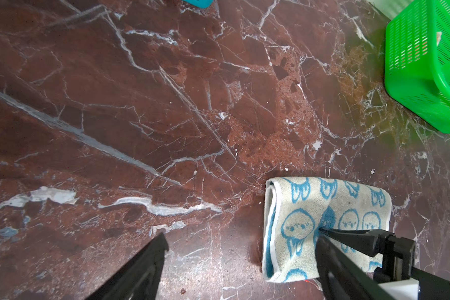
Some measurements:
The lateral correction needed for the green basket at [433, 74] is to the right.
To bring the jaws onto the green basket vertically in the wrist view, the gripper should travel 6 cm up.
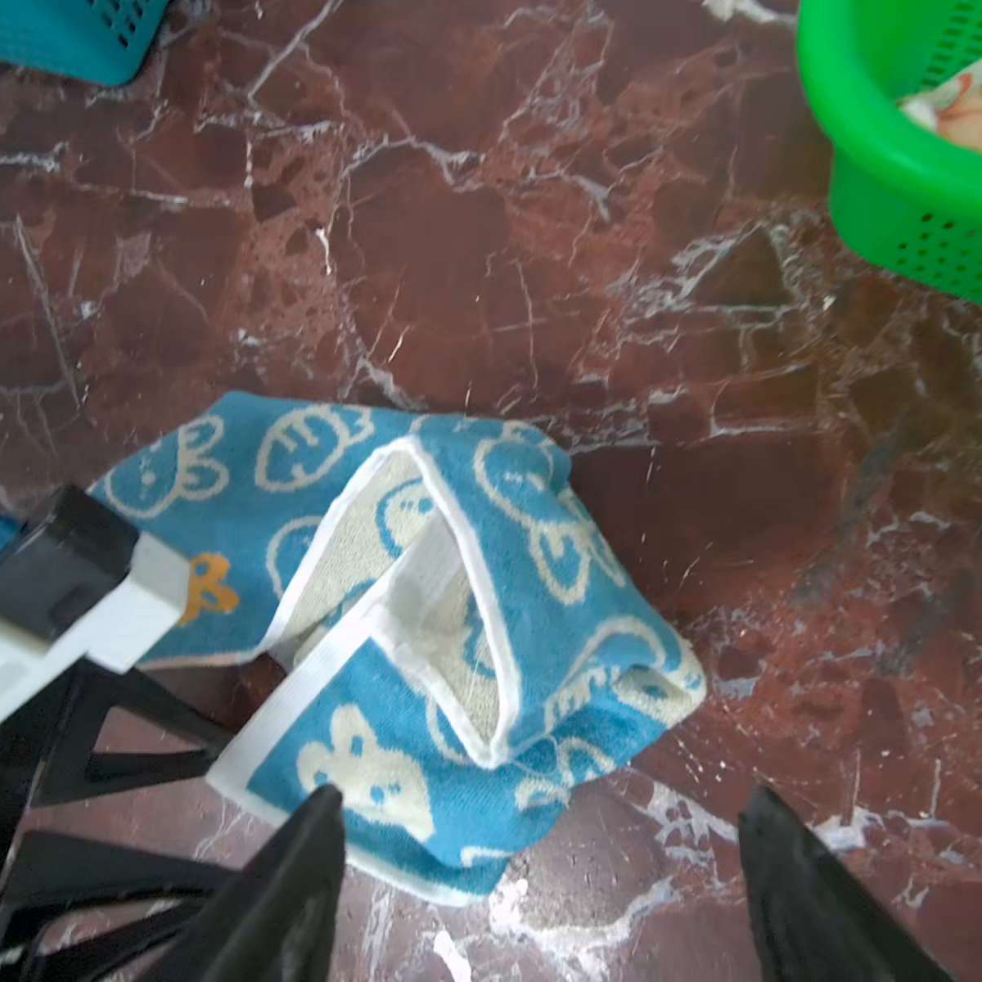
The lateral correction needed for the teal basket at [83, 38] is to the left.
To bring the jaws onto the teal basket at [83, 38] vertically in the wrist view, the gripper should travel 16 cm up.
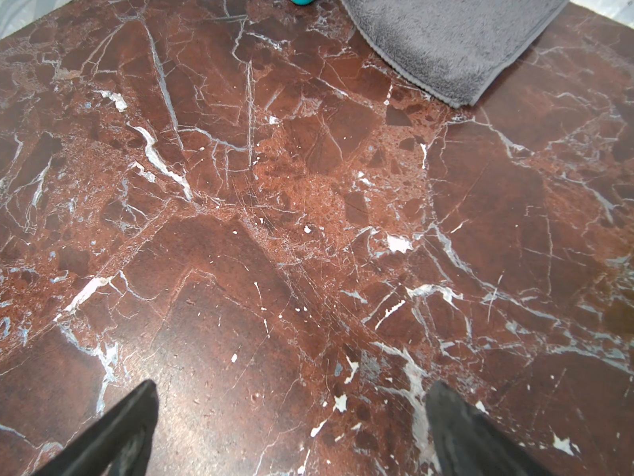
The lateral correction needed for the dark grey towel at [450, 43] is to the right.
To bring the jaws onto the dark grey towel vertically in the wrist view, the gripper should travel 13 cm up.
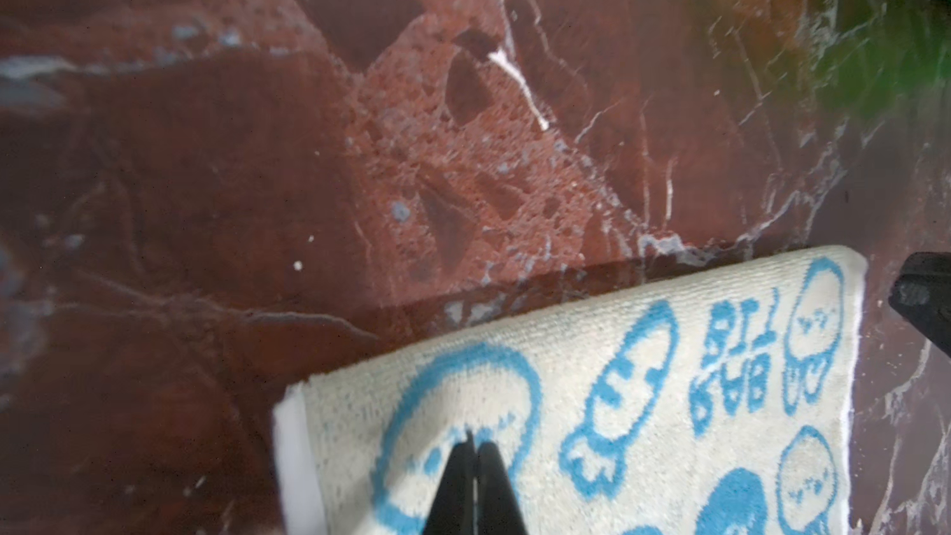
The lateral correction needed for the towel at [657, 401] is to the right.
